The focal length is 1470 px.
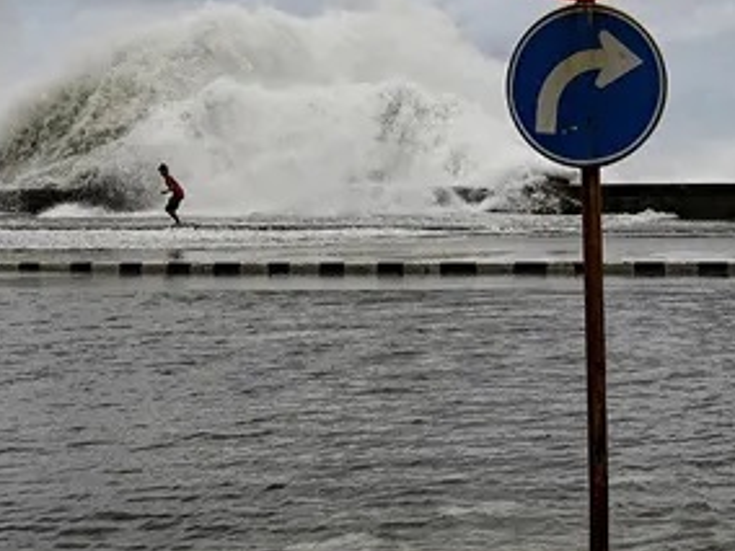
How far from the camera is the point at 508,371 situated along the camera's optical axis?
10749 millimetres

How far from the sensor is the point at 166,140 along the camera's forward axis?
5636cm

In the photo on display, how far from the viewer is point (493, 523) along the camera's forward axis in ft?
20.2

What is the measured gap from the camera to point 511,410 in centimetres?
902

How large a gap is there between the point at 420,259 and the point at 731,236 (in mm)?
11402

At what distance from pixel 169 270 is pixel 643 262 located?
6.98 metres

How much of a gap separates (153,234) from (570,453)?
29.1 metres

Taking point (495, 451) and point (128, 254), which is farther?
point (128, 254)

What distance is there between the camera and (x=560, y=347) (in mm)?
12076

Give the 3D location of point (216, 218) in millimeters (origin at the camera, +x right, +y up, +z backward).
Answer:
(-4835, 1823, -46711)

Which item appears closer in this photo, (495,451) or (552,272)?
(495,451)

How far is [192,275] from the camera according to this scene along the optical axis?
71.3 ft

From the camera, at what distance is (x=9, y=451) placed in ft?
26.0

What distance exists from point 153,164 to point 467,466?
49.6m

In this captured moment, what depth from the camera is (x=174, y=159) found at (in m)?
56.5

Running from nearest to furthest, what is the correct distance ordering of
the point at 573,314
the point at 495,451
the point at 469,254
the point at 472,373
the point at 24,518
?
the point at 24,518 < the point at 495,451 < the point at 472,373 < the point at 573,314 < the point at 469,254

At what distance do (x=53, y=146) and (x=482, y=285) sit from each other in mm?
46224

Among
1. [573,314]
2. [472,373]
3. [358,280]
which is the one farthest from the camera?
[358,280]

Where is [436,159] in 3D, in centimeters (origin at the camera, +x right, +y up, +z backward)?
(253, 430, -5389)

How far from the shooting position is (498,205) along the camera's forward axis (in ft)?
165

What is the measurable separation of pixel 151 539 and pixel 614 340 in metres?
7.27

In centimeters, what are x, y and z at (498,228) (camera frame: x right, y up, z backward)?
(342, 123, -3839)

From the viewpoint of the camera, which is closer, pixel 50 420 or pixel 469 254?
pixel 50 420
